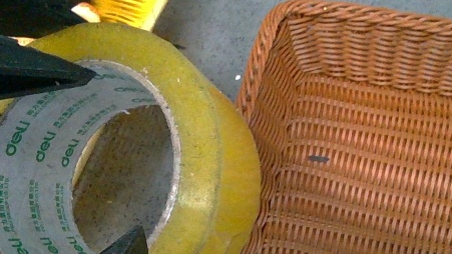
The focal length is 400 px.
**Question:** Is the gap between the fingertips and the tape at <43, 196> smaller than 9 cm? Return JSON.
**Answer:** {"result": false}

